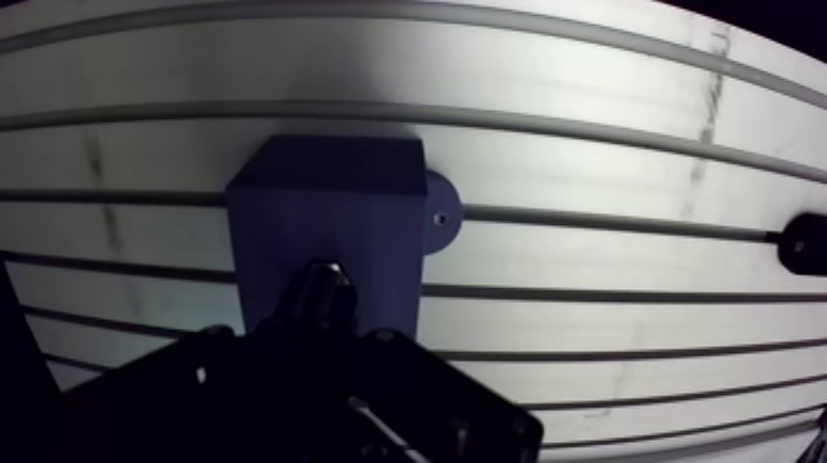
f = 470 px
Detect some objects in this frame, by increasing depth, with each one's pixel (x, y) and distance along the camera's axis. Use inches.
black plastic part: [358, 203], 6.5 in
black plastic part: [803, 243], 9.4 in

